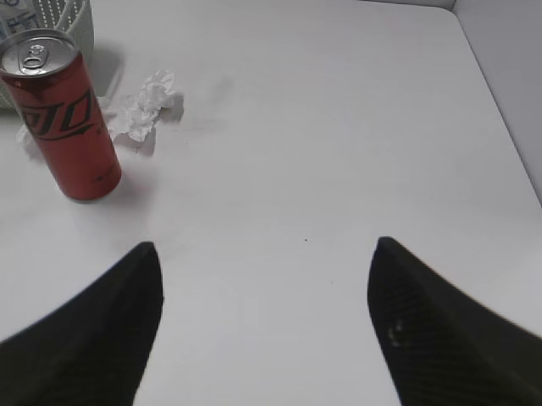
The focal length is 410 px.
In the left-right direction, how far is the red can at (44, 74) from the fingers in metres? -> left by 0.143 metres
Along the approach direction, how far is the red can past the fingertips in metres? -> 0.185 metres
